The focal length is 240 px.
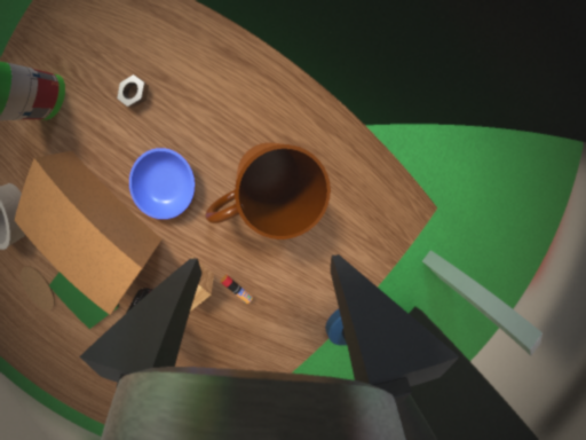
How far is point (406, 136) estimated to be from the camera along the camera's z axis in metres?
1.180

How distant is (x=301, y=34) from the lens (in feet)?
1.612

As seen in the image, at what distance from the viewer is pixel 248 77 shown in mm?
237

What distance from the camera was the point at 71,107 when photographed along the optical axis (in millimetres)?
190

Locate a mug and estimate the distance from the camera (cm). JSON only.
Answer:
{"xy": [276, 191], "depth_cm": 28.5}

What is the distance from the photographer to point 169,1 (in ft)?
0.584

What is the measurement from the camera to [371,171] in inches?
12.06

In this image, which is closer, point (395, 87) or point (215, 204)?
point (215, 204)

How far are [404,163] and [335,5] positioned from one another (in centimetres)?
106.8

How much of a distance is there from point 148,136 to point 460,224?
6.255 feet

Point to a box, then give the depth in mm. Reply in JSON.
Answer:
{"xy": [84, 228], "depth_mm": 177}

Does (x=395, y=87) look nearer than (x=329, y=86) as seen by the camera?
Yes

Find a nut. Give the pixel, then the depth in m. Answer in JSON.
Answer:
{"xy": [126, 91], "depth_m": 0.202}

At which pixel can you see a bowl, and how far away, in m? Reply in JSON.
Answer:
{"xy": [161, 183], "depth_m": 0.252}

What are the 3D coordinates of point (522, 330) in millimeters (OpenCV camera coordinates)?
(1117, 537, 691)

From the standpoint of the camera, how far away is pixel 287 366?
0.403 meters

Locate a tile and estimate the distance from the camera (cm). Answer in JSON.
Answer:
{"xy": [78, 301], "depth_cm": 26.5}

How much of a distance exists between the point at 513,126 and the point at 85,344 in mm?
892

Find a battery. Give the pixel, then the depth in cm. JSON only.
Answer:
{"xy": [236, 289], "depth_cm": 30.7}

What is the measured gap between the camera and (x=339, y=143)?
285 mm

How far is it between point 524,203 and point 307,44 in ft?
8.859

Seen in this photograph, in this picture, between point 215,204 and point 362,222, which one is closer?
point 215,204

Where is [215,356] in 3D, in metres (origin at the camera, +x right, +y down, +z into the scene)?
(-0.136, 0.241, 0.360)
